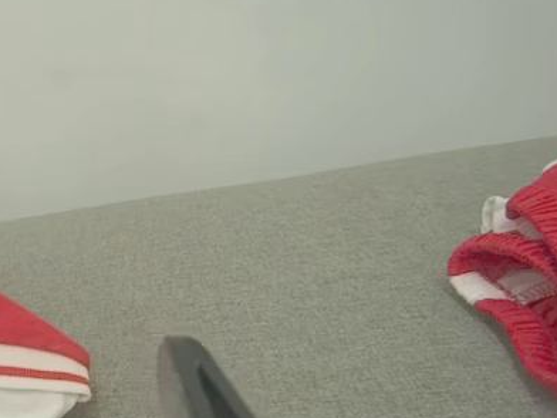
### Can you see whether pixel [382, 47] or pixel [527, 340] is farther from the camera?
pixel [382, 47]

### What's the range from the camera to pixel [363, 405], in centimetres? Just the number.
26.5

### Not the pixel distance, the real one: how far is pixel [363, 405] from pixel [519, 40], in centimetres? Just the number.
46.0

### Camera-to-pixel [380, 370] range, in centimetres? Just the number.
28.3

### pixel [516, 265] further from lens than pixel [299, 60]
no

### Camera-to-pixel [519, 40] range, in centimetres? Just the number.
65.4

